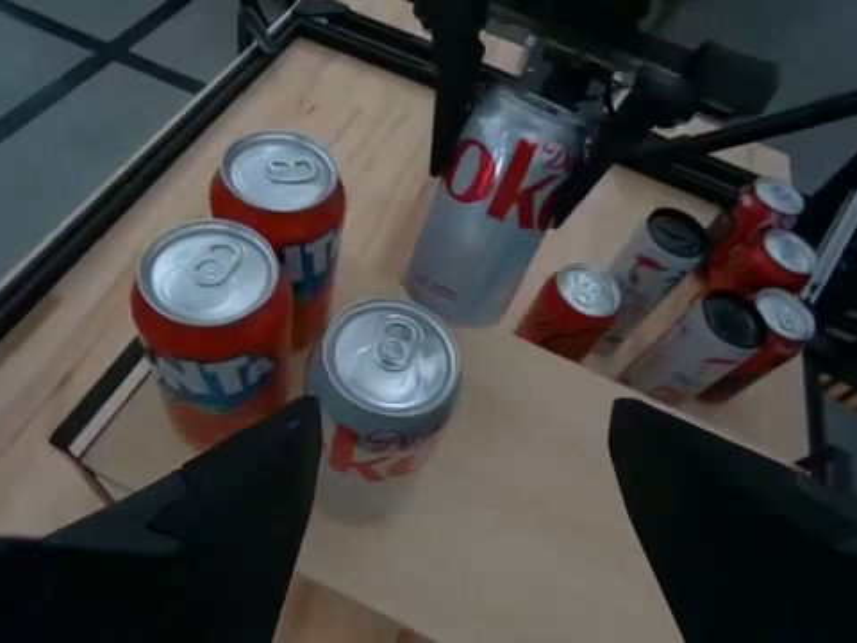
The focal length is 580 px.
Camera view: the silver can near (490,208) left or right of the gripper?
right

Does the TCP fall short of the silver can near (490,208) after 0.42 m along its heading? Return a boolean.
false

